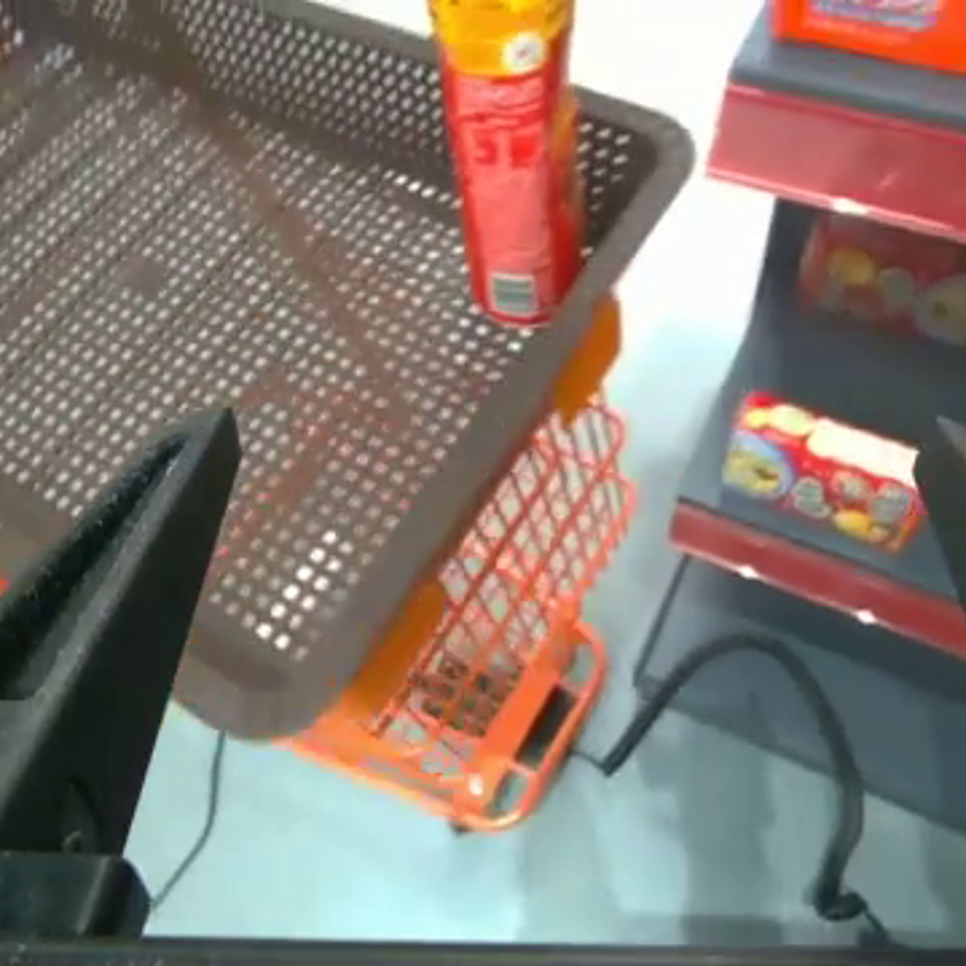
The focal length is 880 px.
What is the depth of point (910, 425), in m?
0.730
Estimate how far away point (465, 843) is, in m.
1.043
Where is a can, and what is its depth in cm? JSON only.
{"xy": [503, 38], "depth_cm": 31.5}
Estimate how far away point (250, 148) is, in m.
0.561
